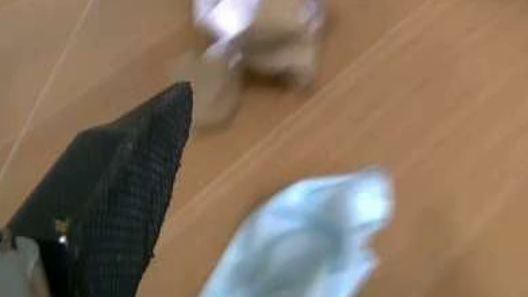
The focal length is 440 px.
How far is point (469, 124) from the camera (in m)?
0.369
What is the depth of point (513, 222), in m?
0.326
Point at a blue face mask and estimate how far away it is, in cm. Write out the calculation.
Location: (289, 280)
Opposite edges: (230, 242), (355, 296)
Size in the image = √((355 - 230)² + (296 - 242)²) = 136 px
Actual size ≈ 9.7 cm
Distance from the camera = focal length × actual size / size in the image = 440 × 9.7 / 136 = 31.4 cm
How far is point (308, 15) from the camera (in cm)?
33.6
